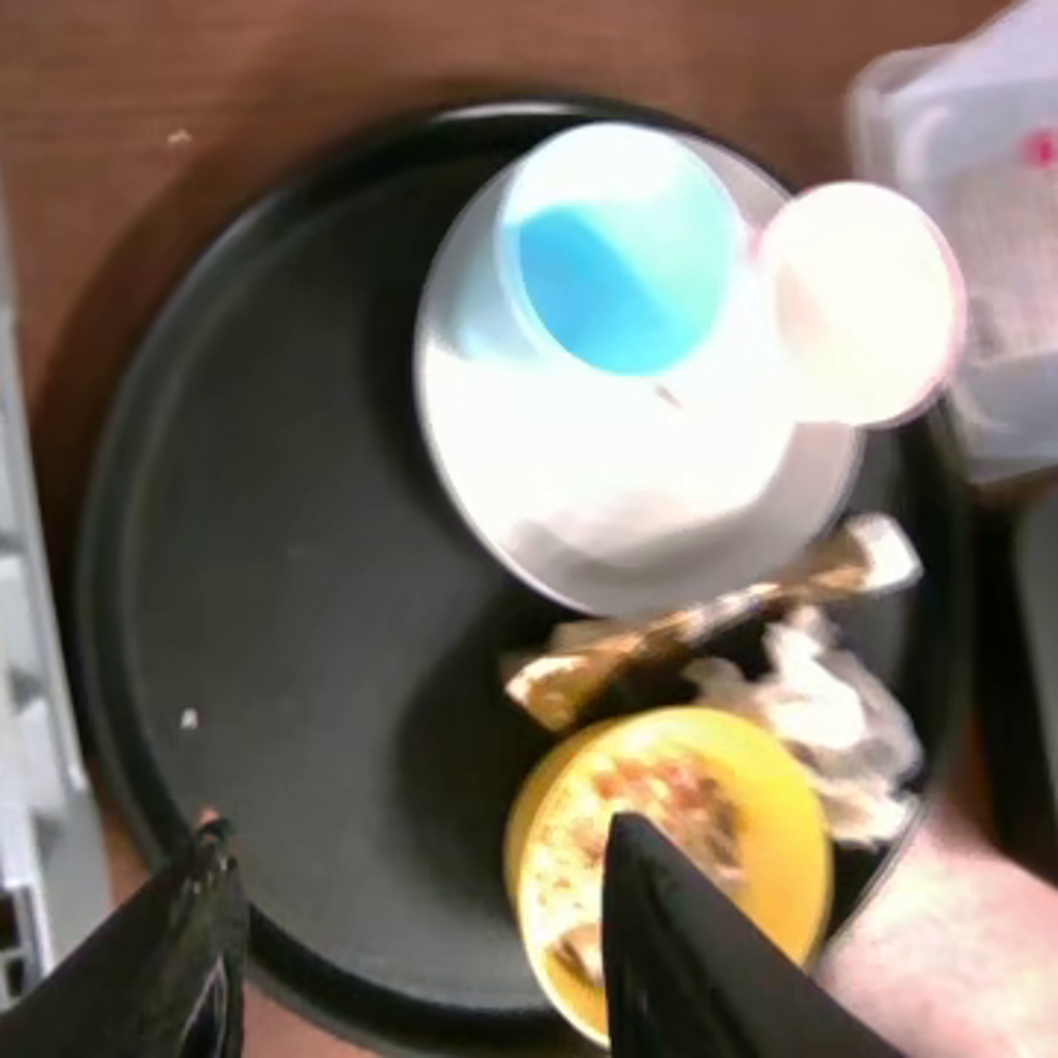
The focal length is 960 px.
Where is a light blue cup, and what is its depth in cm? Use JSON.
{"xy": [595, 236], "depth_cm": 33.4}
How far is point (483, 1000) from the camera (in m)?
0.359
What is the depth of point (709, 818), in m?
0.373
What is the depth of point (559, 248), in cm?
33.9
